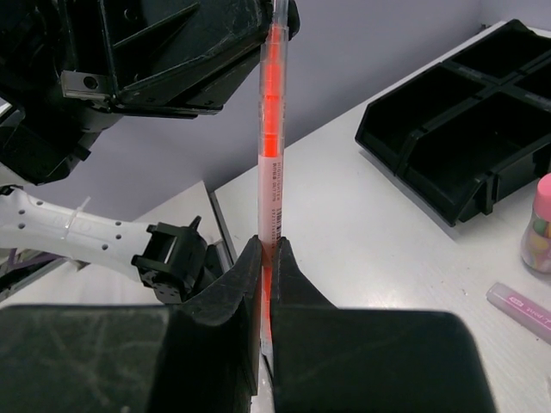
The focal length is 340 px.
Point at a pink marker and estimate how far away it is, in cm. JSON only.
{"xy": [521, 309], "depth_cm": 33.7}
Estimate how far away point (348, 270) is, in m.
0.459
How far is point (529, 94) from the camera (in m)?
0.432
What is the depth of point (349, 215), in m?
0.520
